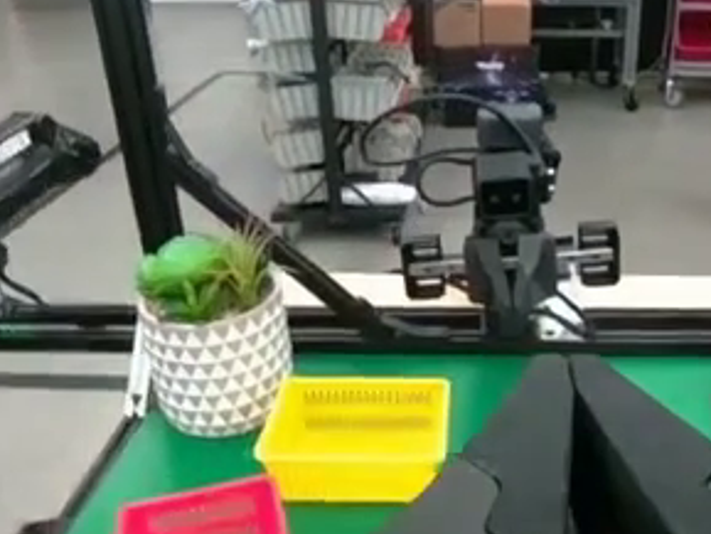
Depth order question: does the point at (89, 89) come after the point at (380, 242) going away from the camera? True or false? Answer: true
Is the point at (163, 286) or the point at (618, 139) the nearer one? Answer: point at (163, 286)
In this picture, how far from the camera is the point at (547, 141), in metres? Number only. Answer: 0.65
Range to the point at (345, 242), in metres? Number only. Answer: 2.67
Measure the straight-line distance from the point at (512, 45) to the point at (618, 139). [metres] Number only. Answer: 0.63
